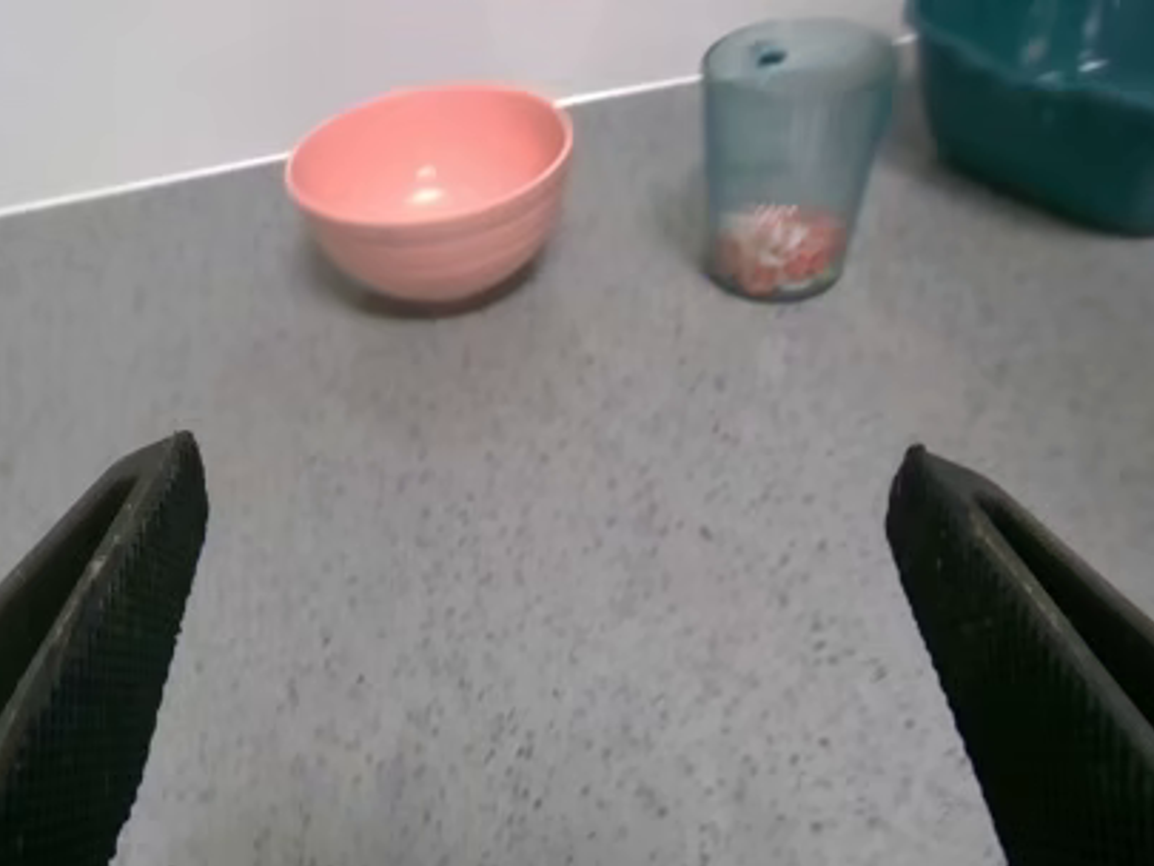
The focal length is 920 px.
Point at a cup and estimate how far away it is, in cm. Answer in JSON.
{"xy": [799, 163], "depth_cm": 40.3}
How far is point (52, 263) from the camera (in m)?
0.585
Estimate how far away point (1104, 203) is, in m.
0.450
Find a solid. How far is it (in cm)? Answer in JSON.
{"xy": [782, 249], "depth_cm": 43.7}
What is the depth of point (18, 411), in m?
0.483
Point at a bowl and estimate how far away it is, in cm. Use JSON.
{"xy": [428, 189], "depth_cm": 53.2}
